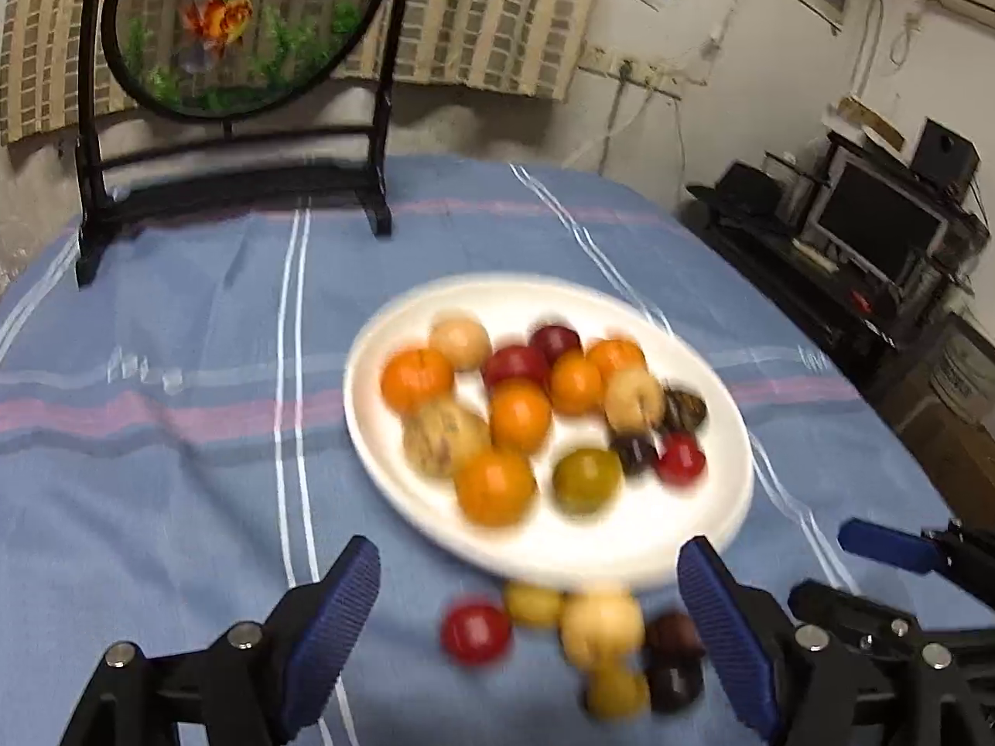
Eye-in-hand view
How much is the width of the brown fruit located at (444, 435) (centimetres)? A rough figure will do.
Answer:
4 cm.
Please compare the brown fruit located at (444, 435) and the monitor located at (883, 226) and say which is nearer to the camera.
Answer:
The brown fruit.
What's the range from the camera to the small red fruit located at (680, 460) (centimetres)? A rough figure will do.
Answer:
27 cm.
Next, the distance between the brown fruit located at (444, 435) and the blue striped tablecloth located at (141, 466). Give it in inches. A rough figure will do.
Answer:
7 in.
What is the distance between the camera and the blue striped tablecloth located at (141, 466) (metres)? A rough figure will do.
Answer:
0.20 m.
